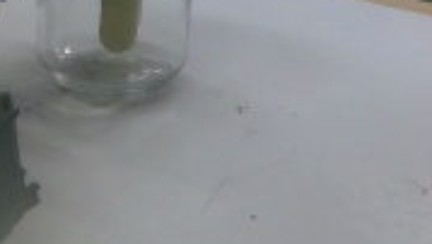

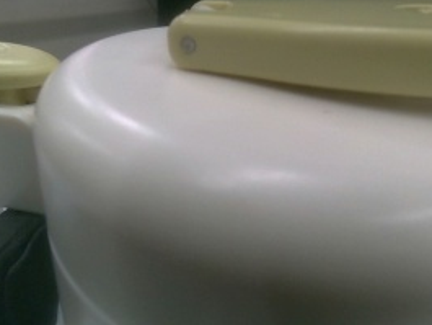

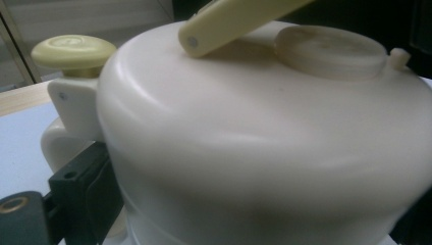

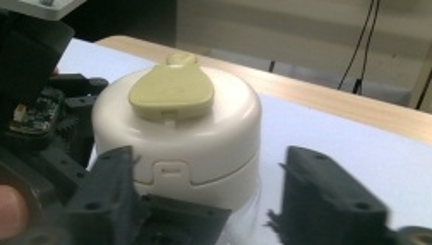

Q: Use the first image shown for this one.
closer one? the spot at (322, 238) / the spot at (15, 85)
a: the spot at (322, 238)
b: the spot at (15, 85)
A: a: the spot at (322, 238)
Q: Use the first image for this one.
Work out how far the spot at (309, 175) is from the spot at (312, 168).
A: 0.006 metres
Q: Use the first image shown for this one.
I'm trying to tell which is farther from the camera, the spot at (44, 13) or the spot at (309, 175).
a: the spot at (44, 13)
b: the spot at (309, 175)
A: a: the spot at (44, 13)
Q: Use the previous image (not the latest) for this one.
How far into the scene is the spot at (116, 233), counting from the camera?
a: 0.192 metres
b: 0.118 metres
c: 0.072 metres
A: b: 0.118 metres
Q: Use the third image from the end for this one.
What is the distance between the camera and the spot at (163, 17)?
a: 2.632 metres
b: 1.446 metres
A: b: 1.446 metres
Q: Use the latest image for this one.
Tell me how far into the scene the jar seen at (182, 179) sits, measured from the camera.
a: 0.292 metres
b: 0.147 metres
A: b: 0.147 metres
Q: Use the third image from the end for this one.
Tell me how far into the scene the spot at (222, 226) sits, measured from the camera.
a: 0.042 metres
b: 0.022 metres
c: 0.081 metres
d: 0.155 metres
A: a: 0.042 metres
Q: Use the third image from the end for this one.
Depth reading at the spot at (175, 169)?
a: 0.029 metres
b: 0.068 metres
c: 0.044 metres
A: c: 0.044 metres
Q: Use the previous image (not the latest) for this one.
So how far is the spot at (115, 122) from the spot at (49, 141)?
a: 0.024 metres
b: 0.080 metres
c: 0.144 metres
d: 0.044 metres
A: d: 0.044 metres
